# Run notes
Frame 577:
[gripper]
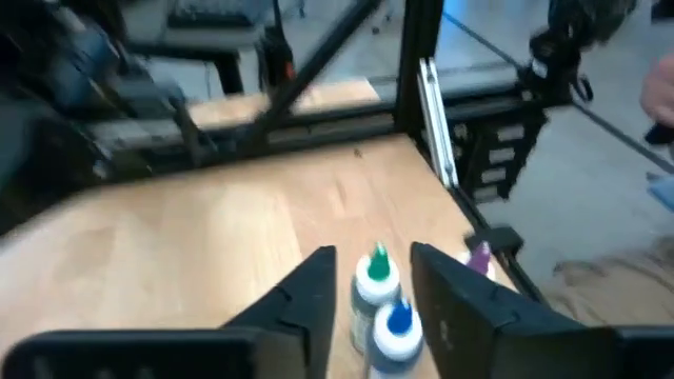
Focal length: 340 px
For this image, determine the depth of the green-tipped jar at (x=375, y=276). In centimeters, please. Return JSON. {"result_cm": 21.1}
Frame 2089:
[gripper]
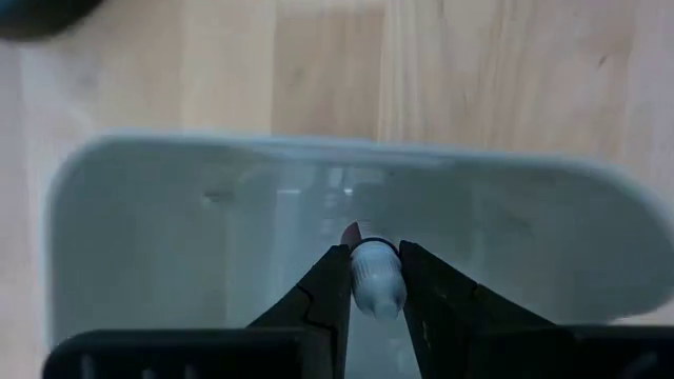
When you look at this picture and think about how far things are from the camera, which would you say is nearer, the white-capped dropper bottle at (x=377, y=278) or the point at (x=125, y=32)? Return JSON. {"result": "white-capped dropper bottle at (x=377, y=278)"}
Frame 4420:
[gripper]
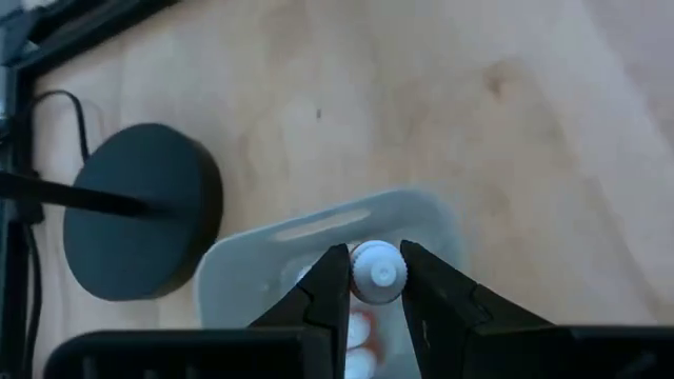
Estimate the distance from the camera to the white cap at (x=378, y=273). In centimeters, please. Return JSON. {"result_cm": 8.8}
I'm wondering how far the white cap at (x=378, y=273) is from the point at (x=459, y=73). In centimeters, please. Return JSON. {"result_cm": 20.0}
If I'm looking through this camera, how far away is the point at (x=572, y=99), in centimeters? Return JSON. {"result_cm": 21.2}
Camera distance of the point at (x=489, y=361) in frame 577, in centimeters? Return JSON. {"result_cm": 6.2}
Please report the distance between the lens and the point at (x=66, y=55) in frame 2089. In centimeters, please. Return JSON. {"result_cm": 17.3}
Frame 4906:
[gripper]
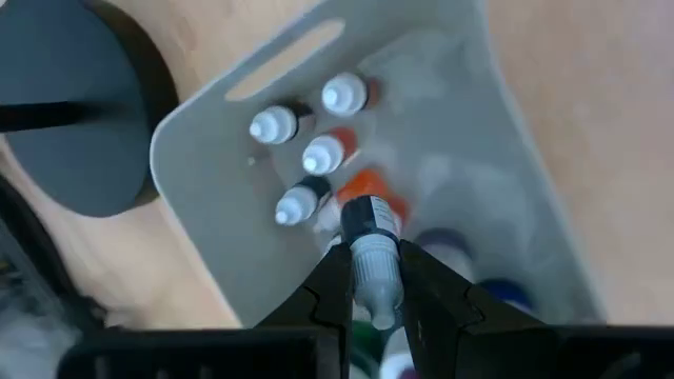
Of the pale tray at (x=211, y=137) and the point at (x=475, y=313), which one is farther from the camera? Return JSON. {"result": "pale tray at (x=211, y=137)"}
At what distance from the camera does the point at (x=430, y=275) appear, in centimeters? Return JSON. {"result_cm": 8.0}
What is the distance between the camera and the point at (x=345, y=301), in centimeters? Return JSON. {"result_cm": 6.9}
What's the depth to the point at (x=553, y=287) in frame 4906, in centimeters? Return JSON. {"result_cm": 17.8}
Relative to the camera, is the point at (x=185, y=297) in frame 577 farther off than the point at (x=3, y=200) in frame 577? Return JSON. {"result": true}
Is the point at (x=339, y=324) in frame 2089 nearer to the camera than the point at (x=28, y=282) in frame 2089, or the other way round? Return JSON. {"result": "point at (x=339, y=324) in frame 2089"}
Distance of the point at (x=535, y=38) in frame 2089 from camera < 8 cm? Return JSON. {"result": false}
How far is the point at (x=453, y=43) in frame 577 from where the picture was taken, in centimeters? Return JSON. {"result_cm": 266.8}
